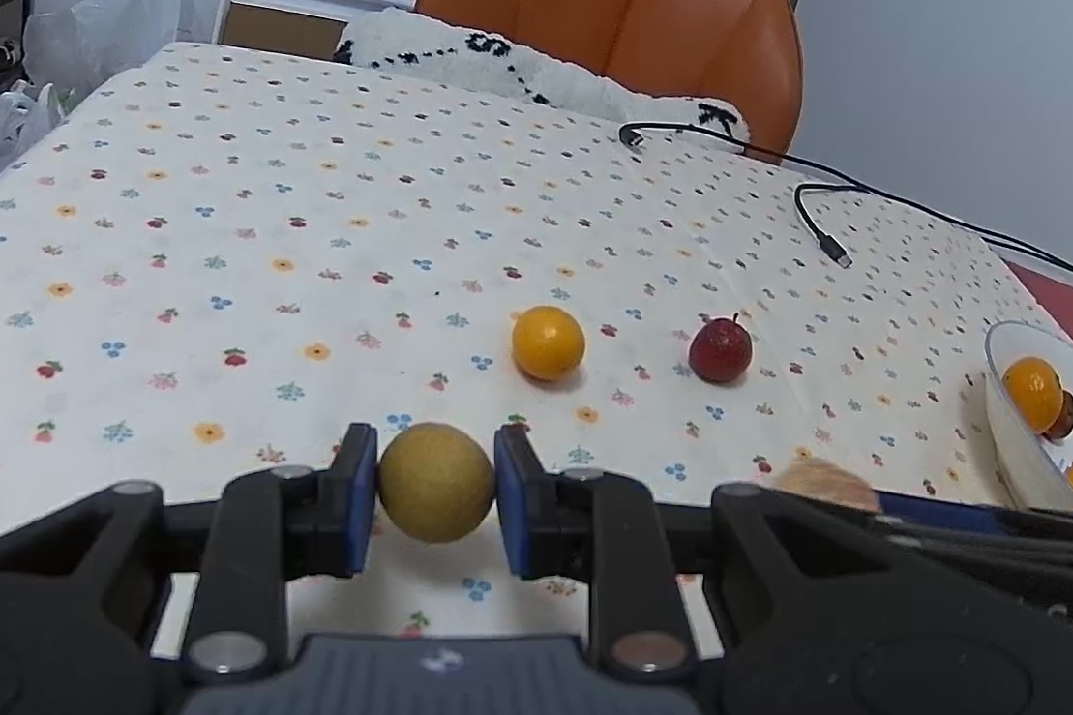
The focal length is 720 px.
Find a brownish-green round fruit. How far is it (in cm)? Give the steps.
Location: (434, 473)
Edges: (388, 448), (483, 519)
Size in the image = √((483 − 388)² + (519 − 448)²) = 119 px
True size ≈ 2.5 cm
Distance from the camera = focal length × true size / size in the image = 720 × 2.5 / 119 = 15.1 cm
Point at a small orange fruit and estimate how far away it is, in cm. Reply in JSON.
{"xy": [1030, 382], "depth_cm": 26.1}
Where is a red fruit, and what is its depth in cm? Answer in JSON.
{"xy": [719, 351], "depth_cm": 25.5}
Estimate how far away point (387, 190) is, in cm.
32.7
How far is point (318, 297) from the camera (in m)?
0.25
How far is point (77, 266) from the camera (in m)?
0.23
